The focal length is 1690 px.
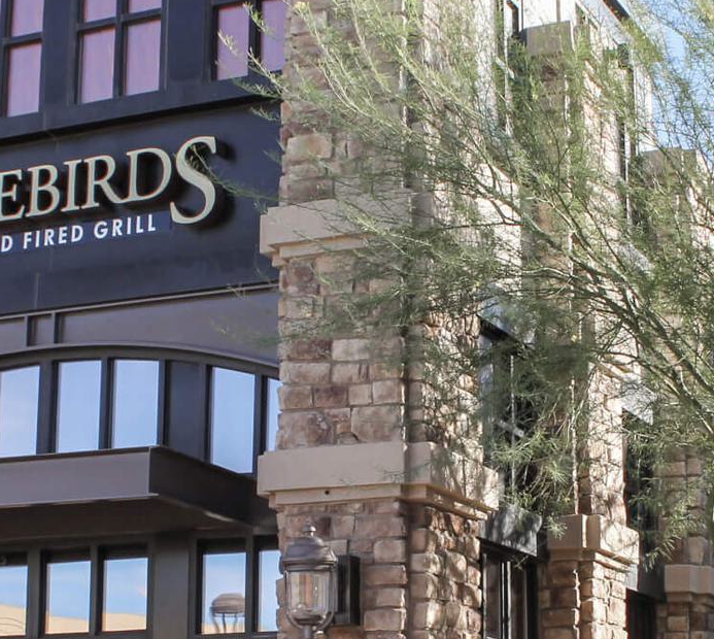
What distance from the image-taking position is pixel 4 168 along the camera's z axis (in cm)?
1223

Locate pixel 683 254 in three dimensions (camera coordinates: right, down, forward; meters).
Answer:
(1.90, -0.38, 9.74)

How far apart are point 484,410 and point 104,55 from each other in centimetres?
388

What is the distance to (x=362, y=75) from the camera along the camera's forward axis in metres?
10.2

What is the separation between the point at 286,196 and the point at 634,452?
14.0 feet

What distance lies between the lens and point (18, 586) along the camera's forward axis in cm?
1134

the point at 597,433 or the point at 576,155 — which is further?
the point at 597,433

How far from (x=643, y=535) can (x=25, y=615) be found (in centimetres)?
506

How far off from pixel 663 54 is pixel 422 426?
263 cm

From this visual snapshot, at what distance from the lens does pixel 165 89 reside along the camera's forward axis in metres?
11.7

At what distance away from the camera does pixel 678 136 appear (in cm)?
987

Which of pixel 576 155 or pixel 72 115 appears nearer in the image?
pixel 576 155

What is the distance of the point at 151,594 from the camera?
1079cm

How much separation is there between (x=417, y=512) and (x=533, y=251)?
1.82 m

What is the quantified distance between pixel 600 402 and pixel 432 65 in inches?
102

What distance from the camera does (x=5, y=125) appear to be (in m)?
12.2

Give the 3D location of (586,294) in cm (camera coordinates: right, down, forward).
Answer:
(138, -15, 1011)

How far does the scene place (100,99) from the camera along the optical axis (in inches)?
473

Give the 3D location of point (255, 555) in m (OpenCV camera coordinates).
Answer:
(-0.64, 1.48, 10.65)

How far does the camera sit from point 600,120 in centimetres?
1052
